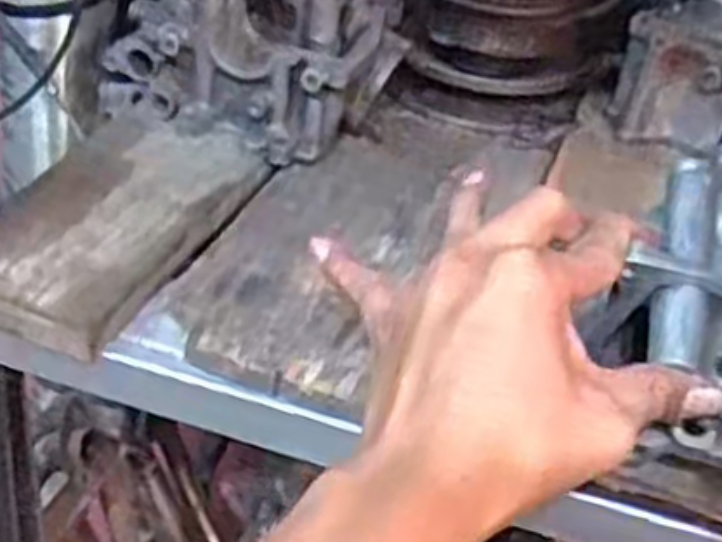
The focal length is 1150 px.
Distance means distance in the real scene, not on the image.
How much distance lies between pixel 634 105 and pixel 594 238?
34.8 centimetres

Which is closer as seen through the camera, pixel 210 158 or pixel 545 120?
pixel 210 158

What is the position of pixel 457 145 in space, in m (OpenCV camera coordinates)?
(0.062, -0.082, 0.757)

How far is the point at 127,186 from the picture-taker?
2.150ft

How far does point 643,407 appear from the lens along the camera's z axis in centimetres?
40.4

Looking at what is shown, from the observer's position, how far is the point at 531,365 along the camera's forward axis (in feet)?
1.252

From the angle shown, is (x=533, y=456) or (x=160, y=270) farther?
(x=160, y=270)

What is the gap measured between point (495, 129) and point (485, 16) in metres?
0.073

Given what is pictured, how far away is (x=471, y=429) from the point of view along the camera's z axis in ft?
1.219

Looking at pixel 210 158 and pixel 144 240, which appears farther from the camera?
pixel 210 158

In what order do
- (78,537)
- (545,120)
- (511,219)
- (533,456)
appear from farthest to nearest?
1. (78,537)
2. (545,120)
3. (511,219)
4. (533,456)

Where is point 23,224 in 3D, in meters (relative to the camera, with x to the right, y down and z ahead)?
(-0.180, -0.025, 0.608)

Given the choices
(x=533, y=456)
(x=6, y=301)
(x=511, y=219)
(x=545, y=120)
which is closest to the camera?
(x=533, y=456)

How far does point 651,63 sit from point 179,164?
0.978 feet

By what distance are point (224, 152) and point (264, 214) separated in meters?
0.066

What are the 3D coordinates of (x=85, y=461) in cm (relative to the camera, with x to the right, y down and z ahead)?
(-21.3, 14.7, 87.8)

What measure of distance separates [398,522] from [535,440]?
54 millimetres

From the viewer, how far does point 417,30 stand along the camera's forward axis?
2.537ft

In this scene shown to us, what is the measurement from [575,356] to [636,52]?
0.402 metres

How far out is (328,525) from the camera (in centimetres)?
35.3

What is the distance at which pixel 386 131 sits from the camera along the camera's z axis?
2.470ft

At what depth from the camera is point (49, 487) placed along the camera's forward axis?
0.884 meters

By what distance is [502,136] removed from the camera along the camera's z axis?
0.765 metres
